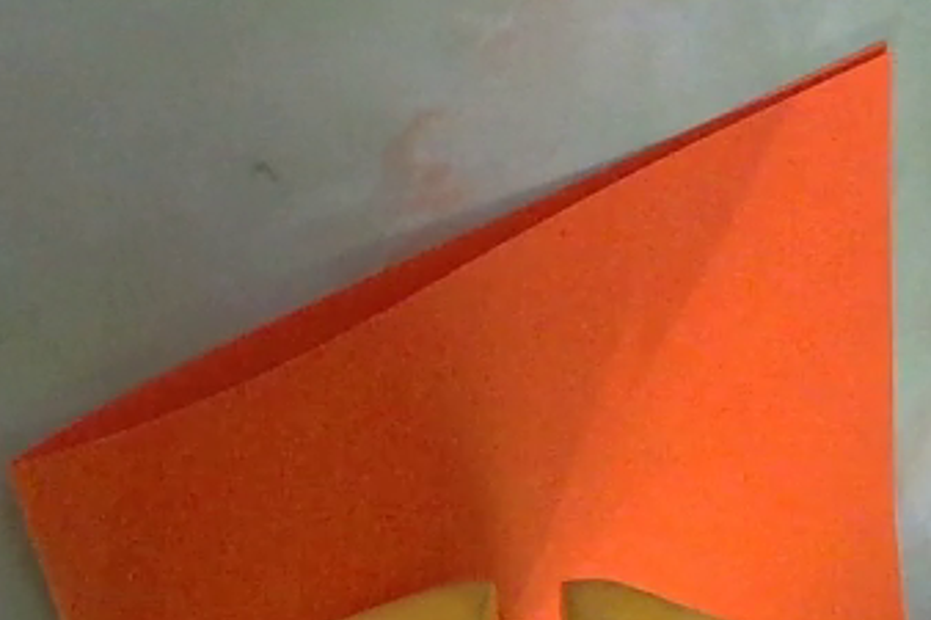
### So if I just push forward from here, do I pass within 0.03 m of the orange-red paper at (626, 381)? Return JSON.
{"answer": true}

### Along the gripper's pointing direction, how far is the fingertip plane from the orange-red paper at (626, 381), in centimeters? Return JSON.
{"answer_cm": 1.3}

